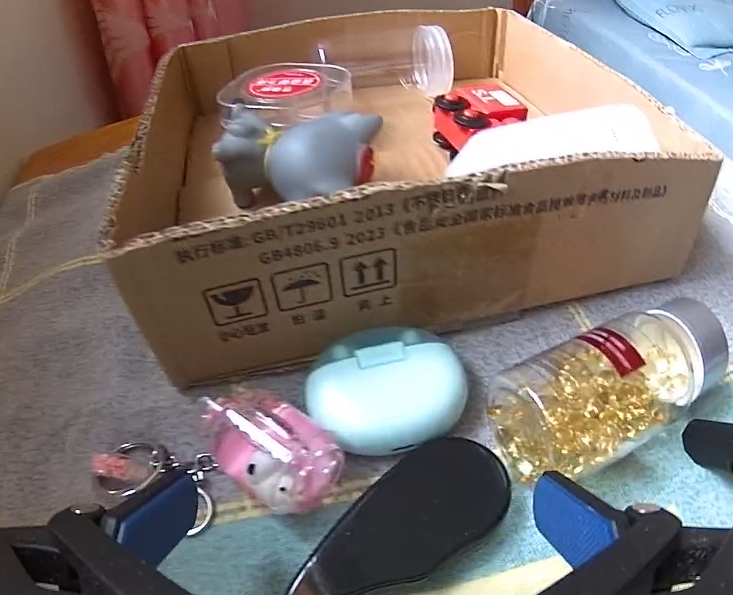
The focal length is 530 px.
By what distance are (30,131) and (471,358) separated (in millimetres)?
463

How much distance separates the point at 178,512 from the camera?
0.114m

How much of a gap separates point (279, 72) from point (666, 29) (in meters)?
1.006

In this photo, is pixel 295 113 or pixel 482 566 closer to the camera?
pixel 482 566

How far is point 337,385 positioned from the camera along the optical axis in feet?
0.609

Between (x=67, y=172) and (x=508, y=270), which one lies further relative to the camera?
(x=67, y=172)

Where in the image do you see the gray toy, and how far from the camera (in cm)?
(301, 155), 23.2 cm

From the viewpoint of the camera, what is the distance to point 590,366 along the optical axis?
0.159 metres

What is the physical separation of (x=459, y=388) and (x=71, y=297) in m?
0.203

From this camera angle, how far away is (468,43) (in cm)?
37.7

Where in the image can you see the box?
(443,243)

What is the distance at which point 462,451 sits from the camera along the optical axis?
164 millimetres

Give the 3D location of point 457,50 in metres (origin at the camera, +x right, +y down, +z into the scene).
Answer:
(0.070, -0.194, 0.378)

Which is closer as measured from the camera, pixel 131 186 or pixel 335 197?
pixel 335 197

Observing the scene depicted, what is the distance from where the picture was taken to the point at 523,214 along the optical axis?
185mm

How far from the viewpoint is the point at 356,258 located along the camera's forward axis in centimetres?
18.2

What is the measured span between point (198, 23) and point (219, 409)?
68.1cm

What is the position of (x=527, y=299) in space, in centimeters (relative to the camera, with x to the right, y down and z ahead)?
(6.9, 0.0, 22.0)

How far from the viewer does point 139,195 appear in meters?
0.200
